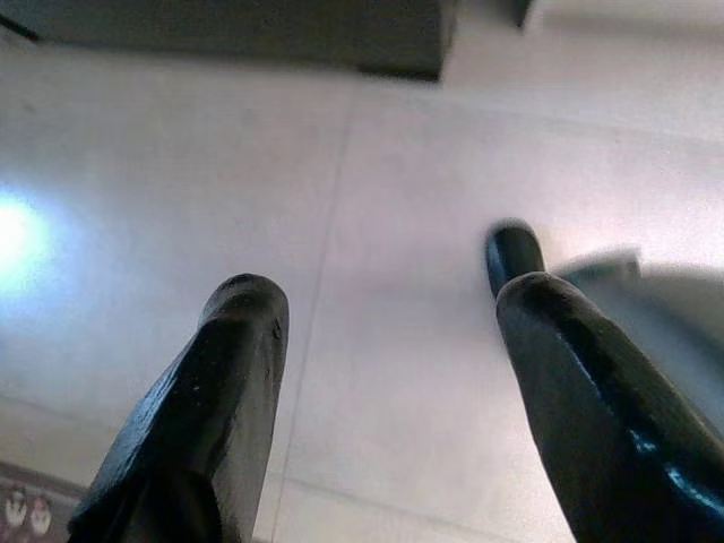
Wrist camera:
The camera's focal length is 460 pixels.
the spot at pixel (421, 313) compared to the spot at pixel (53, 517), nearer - The spot at pixel (421, 313)
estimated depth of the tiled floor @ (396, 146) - 60.5 cm
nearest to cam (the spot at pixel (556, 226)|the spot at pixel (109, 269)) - The spot at pixel (556, 226)
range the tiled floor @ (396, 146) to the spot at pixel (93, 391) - 59.1 cm
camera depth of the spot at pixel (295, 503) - 65.8 cm
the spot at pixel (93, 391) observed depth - 70.6 cm
